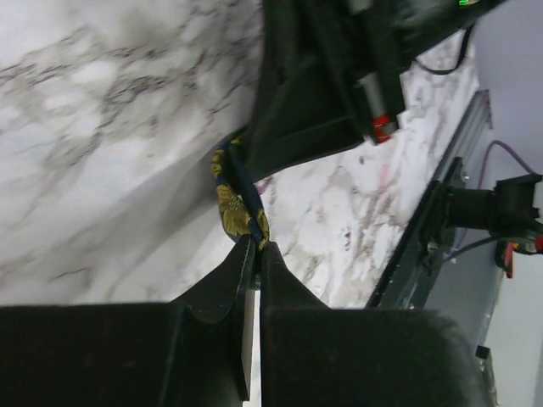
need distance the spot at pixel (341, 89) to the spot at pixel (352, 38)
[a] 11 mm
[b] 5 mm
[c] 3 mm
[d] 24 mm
[d] 24 mm
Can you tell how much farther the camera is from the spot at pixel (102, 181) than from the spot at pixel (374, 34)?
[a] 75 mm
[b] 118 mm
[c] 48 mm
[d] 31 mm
[d] 31 mm
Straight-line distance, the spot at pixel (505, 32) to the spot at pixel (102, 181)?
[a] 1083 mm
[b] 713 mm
[b] 713 mm
